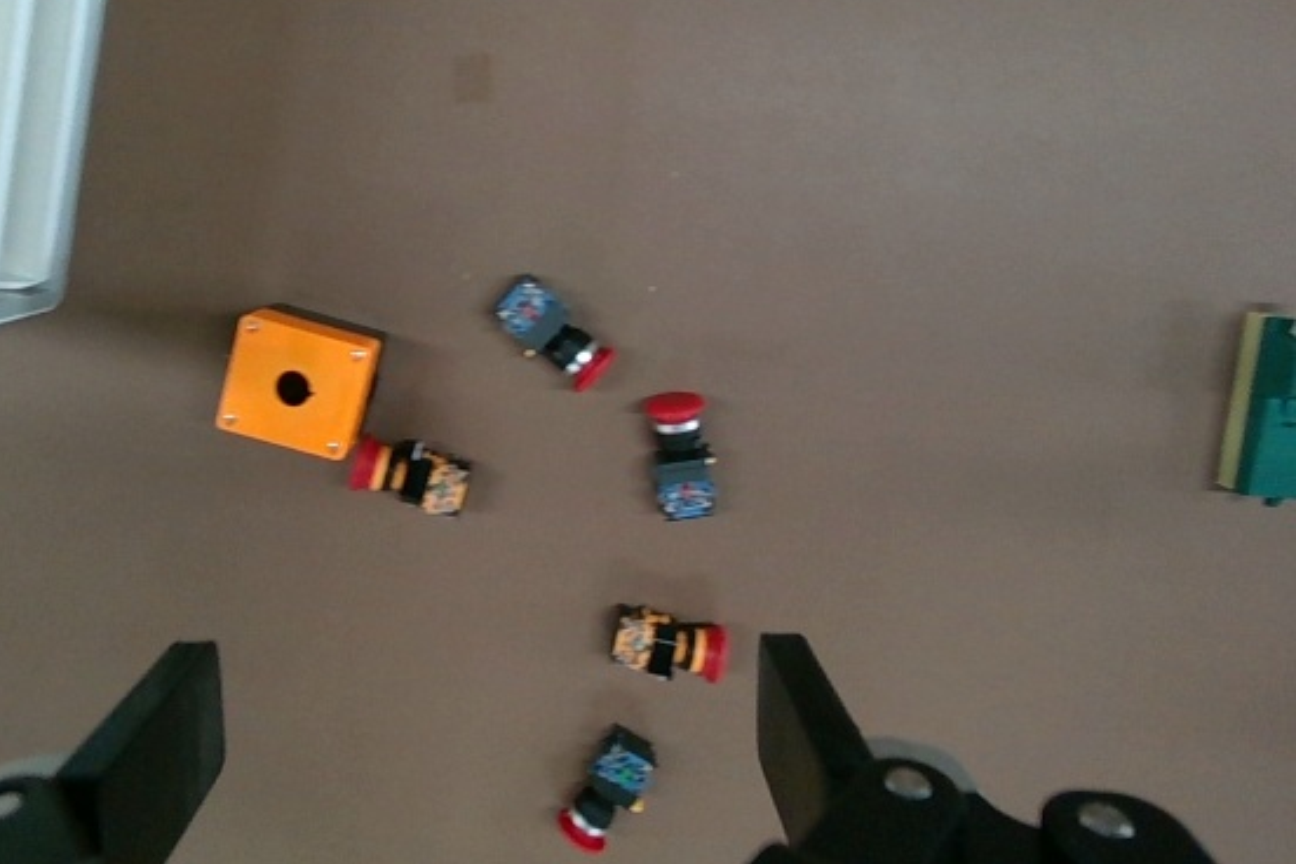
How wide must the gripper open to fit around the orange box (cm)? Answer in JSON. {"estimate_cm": 8.3}
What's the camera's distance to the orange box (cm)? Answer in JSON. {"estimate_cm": 53.8}
